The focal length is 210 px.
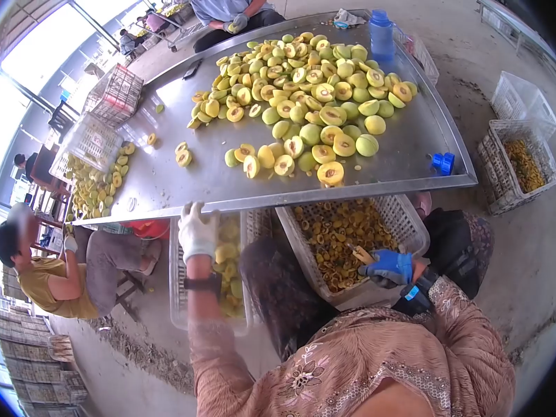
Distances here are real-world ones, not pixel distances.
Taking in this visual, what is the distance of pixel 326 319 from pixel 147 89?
5.478 feet

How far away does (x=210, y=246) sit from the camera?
0.398 m

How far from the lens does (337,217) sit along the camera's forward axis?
2.802 ft

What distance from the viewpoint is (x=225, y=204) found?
0.533m

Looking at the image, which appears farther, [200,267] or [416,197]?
[416,197]

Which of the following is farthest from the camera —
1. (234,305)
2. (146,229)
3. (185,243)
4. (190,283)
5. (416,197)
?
(146,229)

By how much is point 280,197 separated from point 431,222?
0.470 metres

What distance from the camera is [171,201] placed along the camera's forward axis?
0.675m

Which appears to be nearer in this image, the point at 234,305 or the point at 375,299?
the point at 375,299

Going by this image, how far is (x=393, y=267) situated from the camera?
14.80 inches

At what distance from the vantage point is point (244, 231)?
2.325 feet

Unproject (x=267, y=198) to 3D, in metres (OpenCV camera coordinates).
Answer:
(-0.026, -0.024, 0.500)

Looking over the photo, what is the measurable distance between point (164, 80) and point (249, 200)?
1.227 m

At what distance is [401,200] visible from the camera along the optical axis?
21.30 inches

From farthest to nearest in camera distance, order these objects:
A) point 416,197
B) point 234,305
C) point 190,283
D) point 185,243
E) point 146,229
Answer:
point 146,229, point 234,305, point 416,197, point 185,243, point 190,283

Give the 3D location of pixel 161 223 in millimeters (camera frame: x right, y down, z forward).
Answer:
(-596, 79, 985)

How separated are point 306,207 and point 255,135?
1.301 feet

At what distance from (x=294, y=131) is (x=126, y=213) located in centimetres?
74.6

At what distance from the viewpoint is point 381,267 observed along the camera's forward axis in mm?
393

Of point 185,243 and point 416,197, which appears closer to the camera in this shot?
point 185,243

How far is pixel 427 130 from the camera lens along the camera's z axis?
465 millimetres

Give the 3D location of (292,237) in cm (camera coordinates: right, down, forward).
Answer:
(4.1, 8.1, 59.8)

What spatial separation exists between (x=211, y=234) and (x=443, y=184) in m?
0.522
